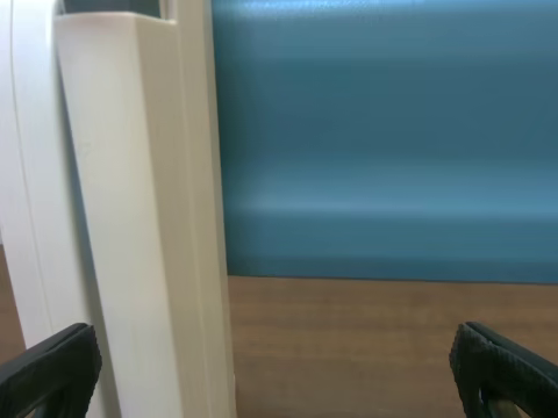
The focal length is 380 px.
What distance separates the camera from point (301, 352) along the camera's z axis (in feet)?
1.088

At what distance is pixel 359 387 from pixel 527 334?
0.534 feet

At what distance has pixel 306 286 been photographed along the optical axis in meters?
0.405

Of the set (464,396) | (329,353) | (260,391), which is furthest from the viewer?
(329,353)

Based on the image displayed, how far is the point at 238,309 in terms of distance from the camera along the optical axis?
0.380 metres

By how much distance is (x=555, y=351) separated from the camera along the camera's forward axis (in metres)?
0.320

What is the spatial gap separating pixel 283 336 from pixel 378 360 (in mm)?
86

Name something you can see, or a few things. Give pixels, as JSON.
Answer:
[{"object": "stand", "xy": [137, 209]}]

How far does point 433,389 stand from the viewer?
0.295 meters

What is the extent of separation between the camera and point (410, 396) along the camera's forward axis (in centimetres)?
29.1

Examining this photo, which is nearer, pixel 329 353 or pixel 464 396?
pixel 464 396

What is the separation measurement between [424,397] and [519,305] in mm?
151

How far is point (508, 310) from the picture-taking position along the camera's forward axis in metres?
0.361

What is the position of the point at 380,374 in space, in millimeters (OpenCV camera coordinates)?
(83, 135, 309)

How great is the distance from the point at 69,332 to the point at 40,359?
0.011 metres

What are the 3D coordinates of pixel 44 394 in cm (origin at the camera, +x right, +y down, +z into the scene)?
(-4.8, 3.8, 7.6)

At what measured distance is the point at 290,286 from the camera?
40.6 centimetres

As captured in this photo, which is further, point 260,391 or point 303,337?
point 303,337
